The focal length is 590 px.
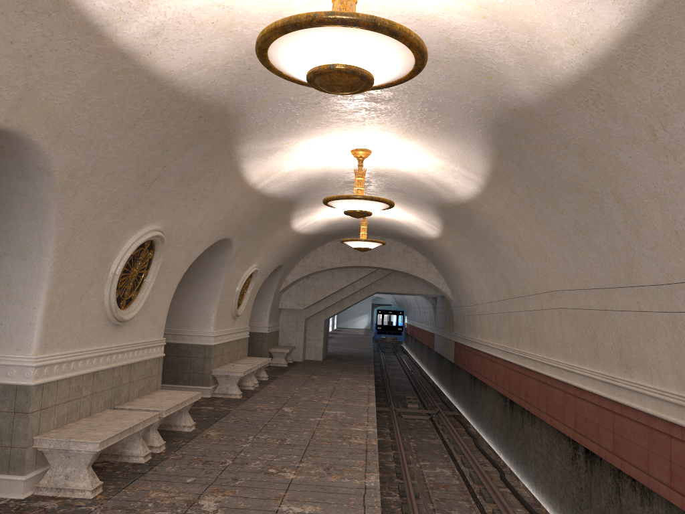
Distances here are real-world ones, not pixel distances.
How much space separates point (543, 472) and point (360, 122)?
596 cm

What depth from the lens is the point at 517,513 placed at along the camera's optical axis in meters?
8.56

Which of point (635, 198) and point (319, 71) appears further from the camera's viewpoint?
point (635, 198)

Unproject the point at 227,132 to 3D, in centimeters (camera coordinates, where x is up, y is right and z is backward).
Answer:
(133, -124, -636)

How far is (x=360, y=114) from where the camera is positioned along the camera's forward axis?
6800 mm

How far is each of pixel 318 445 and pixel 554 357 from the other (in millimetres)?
3524

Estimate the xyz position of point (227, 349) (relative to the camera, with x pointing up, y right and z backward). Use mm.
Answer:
(-1918, -2407, -12373)

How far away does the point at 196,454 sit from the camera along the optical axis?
6971 mm

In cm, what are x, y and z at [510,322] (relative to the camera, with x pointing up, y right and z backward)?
(-120, 308, -1088)

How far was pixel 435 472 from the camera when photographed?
1101 cm

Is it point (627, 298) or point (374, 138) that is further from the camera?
point (374, 138)

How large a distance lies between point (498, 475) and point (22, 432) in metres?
8.09

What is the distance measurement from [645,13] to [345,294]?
53.7 feet

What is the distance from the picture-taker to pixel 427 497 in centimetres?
947

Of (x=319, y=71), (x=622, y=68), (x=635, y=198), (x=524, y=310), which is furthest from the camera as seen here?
(x=524, y=310)

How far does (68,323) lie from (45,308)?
1.62 feet

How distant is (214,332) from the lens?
443 inches

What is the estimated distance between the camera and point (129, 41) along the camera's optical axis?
13.3 ft

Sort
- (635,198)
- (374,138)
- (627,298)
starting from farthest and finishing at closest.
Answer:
(374,138) → (627,298) → (635,198)

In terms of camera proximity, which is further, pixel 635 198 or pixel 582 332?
pixel 582 332

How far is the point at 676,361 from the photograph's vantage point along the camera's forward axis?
5.01 meters

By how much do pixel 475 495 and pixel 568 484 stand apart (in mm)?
1976

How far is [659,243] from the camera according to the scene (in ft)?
15.9
